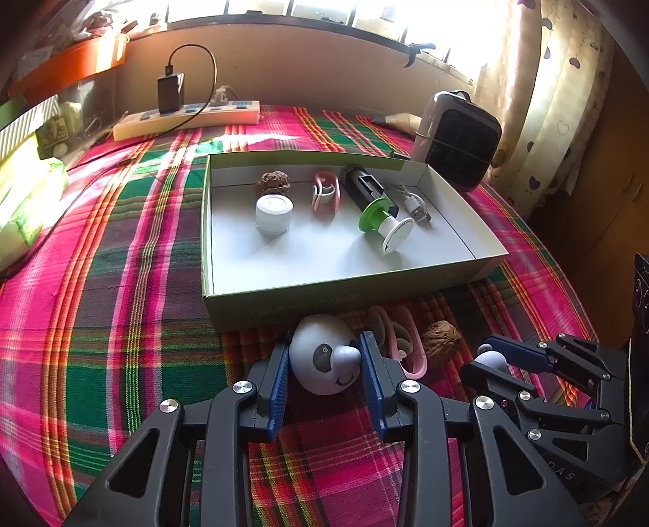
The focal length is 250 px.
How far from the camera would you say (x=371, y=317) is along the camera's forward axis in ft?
0.463

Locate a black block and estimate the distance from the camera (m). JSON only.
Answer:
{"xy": [365, 187], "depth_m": 0.215}

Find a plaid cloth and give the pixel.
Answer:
(102, 284)

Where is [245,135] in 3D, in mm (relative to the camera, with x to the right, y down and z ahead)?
(-109, -194, 294)

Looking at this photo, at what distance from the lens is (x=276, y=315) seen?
0.127 meters

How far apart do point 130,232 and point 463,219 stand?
1.030ft

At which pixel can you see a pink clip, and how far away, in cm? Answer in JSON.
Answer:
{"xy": [325, 193], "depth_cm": 21.2}

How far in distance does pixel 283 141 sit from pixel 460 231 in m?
0.241

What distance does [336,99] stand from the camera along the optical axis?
48.8 centimetres

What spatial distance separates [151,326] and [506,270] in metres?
0.331

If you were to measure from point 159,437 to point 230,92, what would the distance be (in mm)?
510

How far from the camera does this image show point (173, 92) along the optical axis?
255mm

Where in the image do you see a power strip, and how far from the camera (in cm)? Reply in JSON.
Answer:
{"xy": [226, 117], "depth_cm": 30.6}

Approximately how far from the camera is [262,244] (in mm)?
172

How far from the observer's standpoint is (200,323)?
128 millimetres

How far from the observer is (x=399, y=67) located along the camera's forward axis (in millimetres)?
433

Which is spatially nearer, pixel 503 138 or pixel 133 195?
pixel 133 195

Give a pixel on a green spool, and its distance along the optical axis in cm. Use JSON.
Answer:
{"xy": [383, 223], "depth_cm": 18.2}

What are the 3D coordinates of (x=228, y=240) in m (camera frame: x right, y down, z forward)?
(-0.068, -0.025, 0.169)

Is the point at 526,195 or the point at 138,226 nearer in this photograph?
the point at 138,226

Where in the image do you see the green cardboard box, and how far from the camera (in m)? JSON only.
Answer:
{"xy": [284, 306], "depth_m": 0.122}

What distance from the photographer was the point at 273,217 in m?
0.169

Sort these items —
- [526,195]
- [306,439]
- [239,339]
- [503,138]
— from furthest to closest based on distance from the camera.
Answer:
[526,195] > [503,138] > [239,339] > [306,439]
